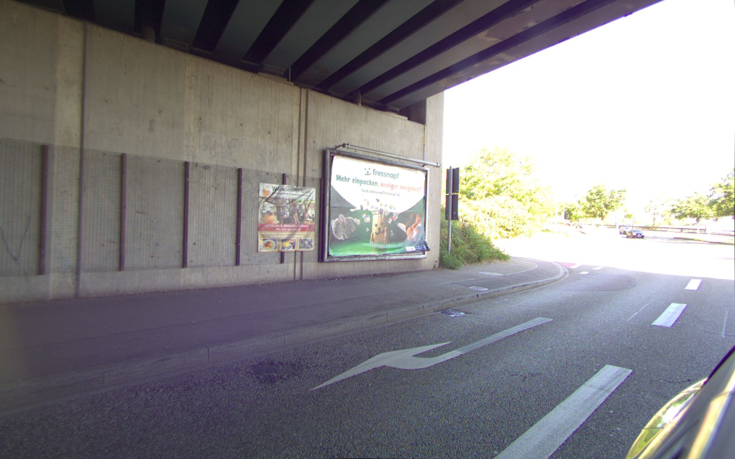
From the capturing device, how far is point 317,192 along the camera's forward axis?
30.8 feet

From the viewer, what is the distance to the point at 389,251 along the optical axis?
10.8 metres

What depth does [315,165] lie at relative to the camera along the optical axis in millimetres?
9326

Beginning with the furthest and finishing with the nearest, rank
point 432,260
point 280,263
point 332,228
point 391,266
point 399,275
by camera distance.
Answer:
point 432,260 → point 391,266 → point 399,275 → point 332,228 → point 280,263

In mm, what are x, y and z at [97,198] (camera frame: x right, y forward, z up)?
(-4528, 6485, 433)

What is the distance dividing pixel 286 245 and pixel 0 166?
4951 mm

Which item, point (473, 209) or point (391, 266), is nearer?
point (391, 266)

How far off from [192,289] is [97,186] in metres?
2.37

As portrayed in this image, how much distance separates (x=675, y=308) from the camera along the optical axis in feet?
24.7

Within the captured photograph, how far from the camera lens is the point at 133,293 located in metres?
6.75

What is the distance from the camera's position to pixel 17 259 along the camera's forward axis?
586 centimetres

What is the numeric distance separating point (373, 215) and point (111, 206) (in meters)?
6.02

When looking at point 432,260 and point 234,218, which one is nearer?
point 234,218

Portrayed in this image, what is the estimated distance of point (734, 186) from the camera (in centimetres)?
4378

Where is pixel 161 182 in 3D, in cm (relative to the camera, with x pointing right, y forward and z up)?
(-377, 713, 77)

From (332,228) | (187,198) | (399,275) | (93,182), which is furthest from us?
(399,275)

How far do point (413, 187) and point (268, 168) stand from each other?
184 inches

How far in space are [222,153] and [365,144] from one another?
3947mm

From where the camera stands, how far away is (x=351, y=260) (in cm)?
1006

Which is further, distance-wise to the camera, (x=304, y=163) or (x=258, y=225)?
(x=304, y=163)

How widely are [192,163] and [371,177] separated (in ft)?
15.2

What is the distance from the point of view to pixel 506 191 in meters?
55.7

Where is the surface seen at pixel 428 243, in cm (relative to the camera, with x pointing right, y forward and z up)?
(201, 1156, -54)
